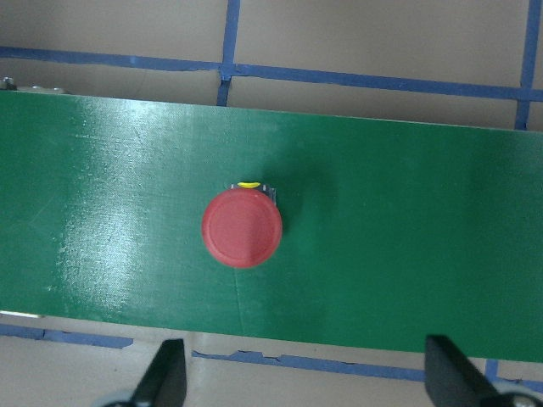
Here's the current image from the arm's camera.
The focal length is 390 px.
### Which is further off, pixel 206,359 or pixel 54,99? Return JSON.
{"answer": "pixel 206,359"}

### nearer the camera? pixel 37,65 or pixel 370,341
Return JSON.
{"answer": "pixel 370,341"}

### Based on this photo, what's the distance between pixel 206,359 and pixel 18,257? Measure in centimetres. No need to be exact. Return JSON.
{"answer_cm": 17}

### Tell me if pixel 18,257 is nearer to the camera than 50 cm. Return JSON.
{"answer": true}

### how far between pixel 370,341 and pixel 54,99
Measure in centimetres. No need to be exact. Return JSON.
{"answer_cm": 26}

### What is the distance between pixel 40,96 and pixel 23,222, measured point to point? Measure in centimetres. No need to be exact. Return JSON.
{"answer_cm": 9}

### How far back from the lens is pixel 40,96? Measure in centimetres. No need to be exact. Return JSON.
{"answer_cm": 26}

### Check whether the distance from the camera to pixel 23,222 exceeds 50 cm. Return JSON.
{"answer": false}

